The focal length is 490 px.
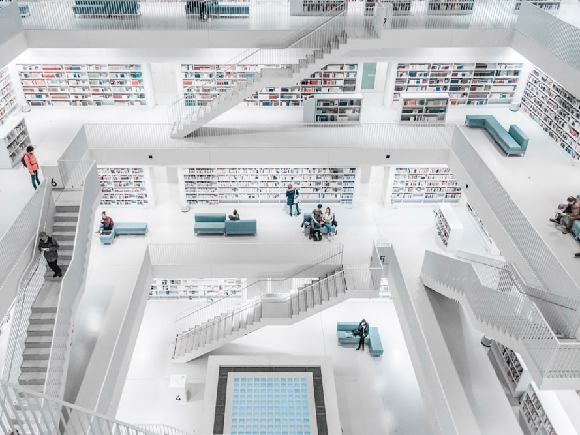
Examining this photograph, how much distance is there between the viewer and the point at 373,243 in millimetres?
13763

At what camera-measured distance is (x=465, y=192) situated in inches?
511

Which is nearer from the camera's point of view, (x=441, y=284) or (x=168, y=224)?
(x=441, y=284)

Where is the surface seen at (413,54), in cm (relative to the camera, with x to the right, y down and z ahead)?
(368, -487, 1486)

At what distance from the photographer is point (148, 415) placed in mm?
13221

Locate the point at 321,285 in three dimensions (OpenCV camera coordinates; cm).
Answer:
(86, 189, 1365)

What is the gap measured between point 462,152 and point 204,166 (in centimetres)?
756

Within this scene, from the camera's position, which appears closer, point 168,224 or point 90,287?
point 90,287

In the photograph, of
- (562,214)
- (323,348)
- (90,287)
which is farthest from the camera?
(323,348)

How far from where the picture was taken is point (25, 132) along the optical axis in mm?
13007

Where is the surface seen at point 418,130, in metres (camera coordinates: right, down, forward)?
(3.68, -2.51, 14.26)

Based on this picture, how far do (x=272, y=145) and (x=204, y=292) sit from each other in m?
5.96

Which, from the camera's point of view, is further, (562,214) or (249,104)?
(249,104)

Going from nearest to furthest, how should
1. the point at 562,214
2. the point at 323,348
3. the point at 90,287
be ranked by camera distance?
the point at 562,214
the point at 90,287
the point at 323,348

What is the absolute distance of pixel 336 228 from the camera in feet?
51.5

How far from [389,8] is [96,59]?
8.55 meters

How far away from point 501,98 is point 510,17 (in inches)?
110

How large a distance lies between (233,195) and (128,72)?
16.7ft

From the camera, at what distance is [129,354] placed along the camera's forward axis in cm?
1159

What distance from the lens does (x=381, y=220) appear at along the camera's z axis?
52.4 feet

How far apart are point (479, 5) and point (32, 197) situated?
42.3ft

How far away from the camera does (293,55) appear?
567 inches

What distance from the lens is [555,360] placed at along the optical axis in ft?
25.2
